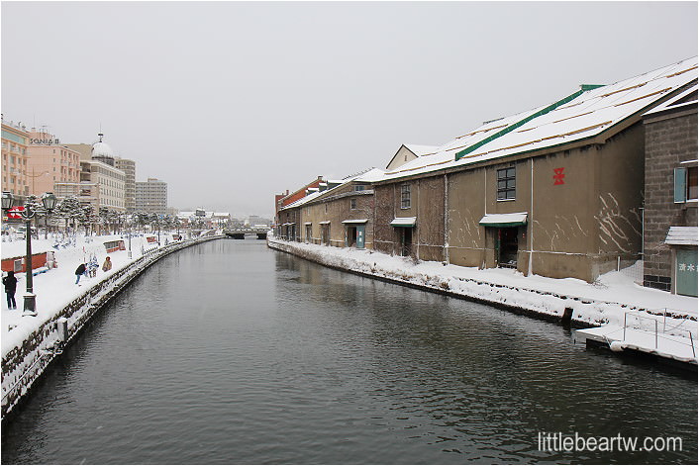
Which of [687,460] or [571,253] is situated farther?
[571,253]

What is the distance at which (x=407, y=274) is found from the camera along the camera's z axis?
35750 millimetres

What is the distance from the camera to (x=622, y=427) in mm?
10961

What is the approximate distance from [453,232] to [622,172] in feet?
43.0

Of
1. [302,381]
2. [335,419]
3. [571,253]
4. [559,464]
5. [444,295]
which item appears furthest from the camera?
[444,295]

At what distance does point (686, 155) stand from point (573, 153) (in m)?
5.71

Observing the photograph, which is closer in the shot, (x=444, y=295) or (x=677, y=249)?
(x=677, y=249)

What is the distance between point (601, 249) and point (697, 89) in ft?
26.7

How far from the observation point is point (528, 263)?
93.7ft

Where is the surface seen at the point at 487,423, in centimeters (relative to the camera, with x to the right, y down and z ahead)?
(320, 443, 1126)

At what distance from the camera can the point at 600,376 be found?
14391 mm

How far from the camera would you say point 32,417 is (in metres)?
11.6

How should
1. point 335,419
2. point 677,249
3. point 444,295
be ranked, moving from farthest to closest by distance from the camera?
point 444,295 > point 677,249 > point 335,419

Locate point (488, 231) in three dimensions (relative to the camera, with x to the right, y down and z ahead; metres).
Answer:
(9.23, -0.13, 32.25)

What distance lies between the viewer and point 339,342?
18.7 m

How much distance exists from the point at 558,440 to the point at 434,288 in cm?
2121

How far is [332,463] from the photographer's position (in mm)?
9516

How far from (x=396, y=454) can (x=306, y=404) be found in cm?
327

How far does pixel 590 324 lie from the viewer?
19969 mm

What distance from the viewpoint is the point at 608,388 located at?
13.4m

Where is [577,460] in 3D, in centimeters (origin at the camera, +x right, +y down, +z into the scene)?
(453, 452, 964)

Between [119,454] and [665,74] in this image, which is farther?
[665,74]

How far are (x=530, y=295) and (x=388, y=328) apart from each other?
25.5ft
